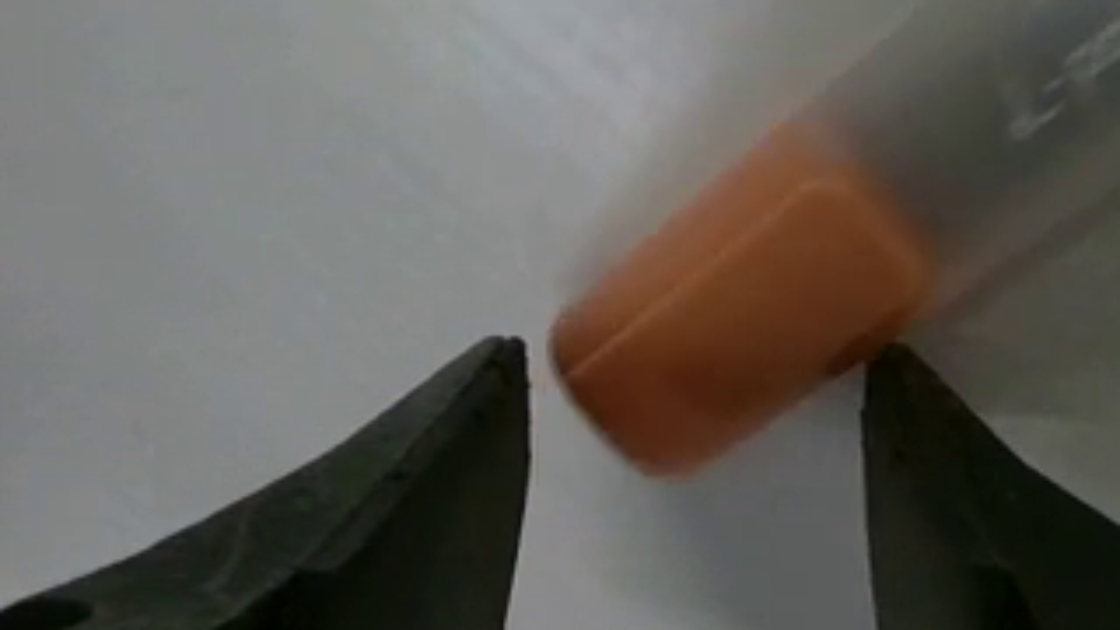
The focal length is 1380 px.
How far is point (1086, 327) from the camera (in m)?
0.138
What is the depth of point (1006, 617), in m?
0.077
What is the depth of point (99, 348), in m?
0.183
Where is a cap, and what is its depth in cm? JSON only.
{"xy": [789, 274], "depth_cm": 12.4}
